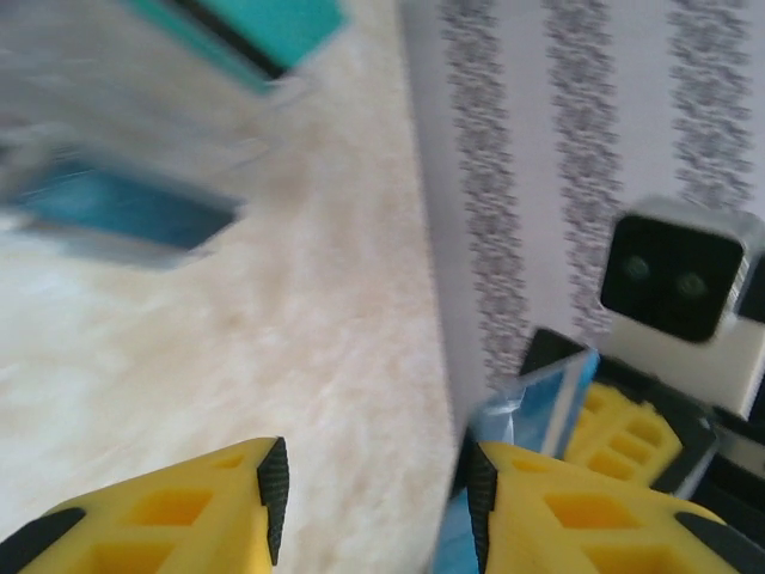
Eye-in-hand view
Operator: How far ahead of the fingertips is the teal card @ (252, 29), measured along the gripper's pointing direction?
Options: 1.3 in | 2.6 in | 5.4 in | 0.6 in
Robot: 5.4 in
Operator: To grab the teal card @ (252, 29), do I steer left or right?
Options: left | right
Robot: left
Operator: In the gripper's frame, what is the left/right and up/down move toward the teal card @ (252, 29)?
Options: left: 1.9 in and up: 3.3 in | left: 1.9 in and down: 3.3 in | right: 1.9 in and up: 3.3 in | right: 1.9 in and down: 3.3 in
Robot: left: 1.9 in and up: 3.3 in
